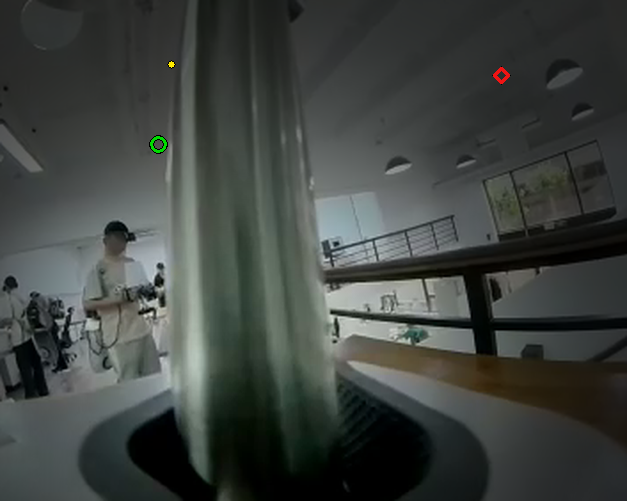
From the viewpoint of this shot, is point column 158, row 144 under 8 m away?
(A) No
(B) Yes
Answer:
B
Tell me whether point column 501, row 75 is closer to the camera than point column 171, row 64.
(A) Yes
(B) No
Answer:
B
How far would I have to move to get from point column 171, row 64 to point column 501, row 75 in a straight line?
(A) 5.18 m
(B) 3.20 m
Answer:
A
